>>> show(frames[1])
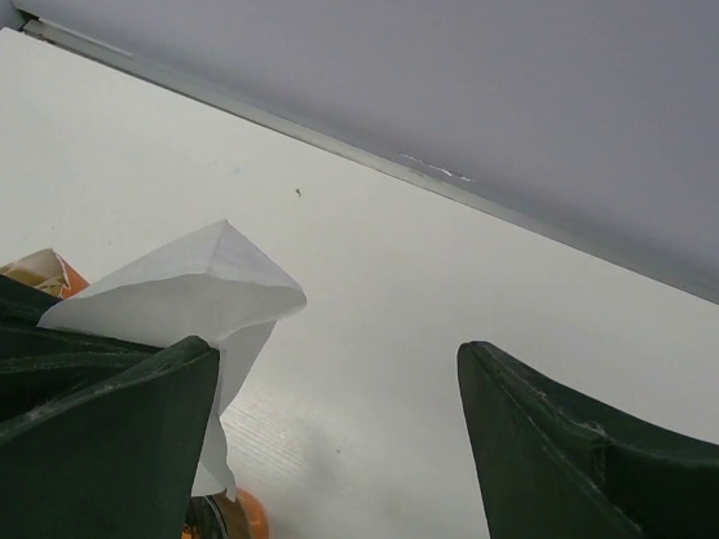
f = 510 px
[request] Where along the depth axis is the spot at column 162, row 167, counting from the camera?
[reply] 63.0 cm
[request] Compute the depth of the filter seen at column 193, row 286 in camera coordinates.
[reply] 12.8 cm
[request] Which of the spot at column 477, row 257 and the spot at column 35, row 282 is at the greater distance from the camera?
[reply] the spot at column 477, row 257
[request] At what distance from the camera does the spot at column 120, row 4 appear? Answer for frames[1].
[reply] 64.9 cm
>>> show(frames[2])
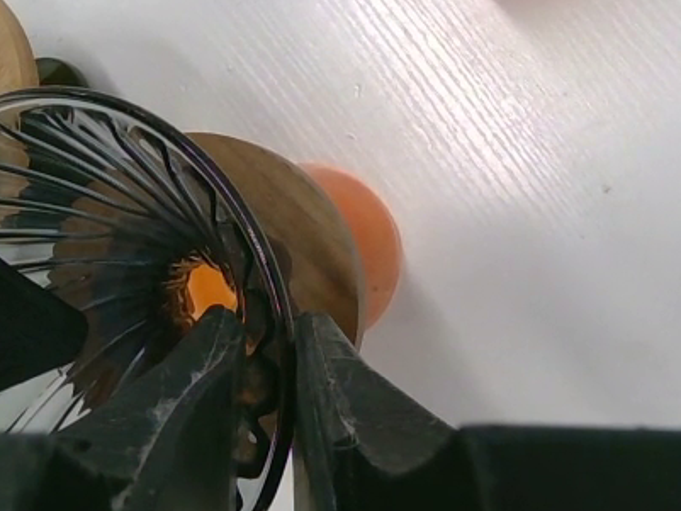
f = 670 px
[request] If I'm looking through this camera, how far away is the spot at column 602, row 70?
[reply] 29.6 cm
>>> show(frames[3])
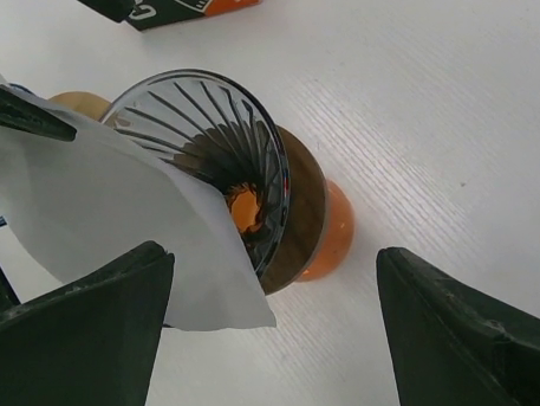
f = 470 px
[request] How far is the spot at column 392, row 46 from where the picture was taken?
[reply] 38.2 cm
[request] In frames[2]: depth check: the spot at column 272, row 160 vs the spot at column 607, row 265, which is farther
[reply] the spot at column 607, row 265
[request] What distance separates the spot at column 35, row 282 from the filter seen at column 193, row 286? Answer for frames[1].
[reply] 37.6 cm
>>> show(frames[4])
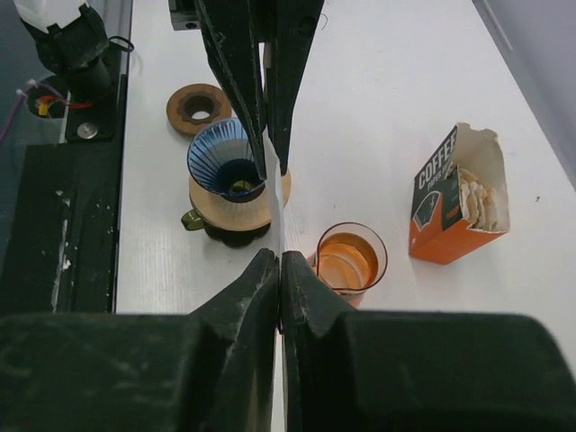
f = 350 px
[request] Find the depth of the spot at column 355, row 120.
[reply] 58.8 cm
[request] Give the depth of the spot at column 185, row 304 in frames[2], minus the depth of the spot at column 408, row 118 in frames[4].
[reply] -40.0 cm
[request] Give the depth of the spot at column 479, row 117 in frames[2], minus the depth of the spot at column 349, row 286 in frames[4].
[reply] -8.3 cm
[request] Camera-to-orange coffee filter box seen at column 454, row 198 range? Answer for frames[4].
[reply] 39.5 cm
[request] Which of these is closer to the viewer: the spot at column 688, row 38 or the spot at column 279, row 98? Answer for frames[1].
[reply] the spot at column 688, row 38
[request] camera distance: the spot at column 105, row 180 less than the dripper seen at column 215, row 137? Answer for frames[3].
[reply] yes
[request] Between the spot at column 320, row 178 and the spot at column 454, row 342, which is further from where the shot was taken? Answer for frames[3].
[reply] the spot at column 320, row 178
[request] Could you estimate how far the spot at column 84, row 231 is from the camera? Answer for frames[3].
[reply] 17.0 cm
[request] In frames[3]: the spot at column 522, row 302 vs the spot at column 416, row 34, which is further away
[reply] the spot at column 416, row 34
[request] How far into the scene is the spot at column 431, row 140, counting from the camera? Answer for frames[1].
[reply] 60.6 cm
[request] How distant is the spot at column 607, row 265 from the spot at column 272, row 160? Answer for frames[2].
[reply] 18.2 cm
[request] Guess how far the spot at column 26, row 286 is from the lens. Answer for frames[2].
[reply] 16.1 cm
